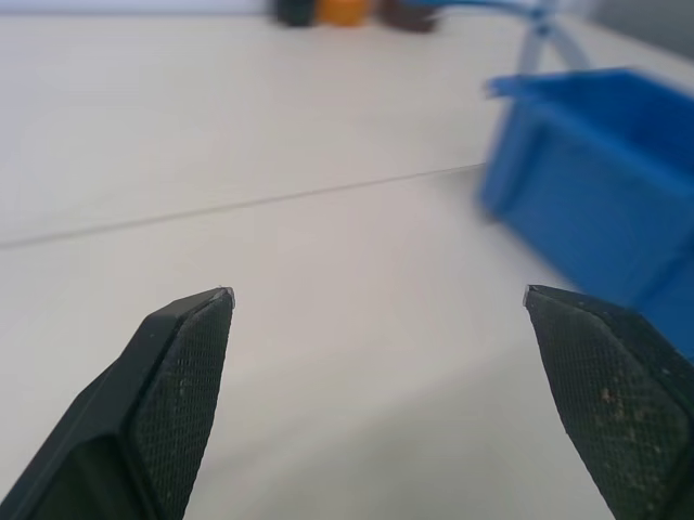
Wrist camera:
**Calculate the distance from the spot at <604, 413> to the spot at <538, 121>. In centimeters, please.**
21.0 cm

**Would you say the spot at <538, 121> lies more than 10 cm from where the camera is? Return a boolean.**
true

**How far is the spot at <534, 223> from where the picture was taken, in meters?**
0.269 m

